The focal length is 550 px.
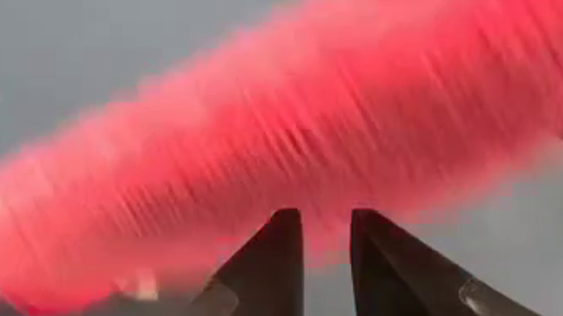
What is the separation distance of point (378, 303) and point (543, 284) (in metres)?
0.399

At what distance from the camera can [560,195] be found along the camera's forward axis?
50.6cm

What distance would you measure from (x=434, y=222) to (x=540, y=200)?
140mm

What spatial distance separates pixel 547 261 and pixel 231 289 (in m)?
0.439

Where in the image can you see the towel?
(372, 121)

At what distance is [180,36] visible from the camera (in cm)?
39.3

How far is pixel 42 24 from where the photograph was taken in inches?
13.48

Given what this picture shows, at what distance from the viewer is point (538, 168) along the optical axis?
0.512 meters

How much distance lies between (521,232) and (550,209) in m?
0.058

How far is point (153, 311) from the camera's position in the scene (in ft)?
0.907

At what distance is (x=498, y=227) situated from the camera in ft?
1.438

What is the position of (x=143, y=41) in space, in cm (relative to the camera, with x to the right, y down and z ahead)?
(-9.6, -8.1, 37.5)

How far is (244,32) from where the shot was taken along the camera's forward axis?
1.399ft

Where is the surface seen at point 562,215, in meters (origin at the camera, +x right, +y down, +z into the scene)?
(0.251, 0.052, 0.489)

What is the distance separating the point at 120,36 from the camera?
36.8cm
